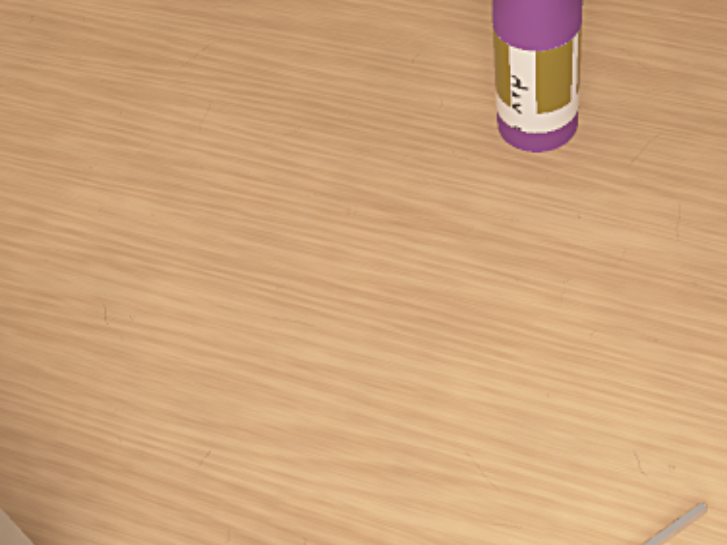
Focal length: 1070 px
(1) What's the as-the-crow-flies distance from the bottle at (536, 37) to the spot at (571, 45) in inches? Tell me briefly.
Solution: Roughly 0.9 inches in a straight line.
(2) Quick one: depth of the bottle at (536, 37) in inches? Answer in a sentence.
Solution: That's 20.1 inches.
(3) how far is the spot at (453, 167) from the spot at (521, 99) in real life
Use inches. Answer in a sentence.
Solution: I get 2.1 inches.
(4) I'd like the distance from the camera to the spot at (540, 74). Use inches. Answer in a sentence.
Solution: It's roughly 20.9 inches from the lens.
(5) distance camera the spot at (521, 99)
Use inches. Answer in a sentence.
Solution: That's 21.5 inches.
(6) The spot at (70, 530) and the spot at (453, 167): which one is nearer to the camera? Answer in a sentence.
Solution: The spot at (70, 530) is the nearer one.
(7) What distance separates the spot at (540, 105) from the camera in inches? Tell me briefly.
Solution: 21.5 inches or so.
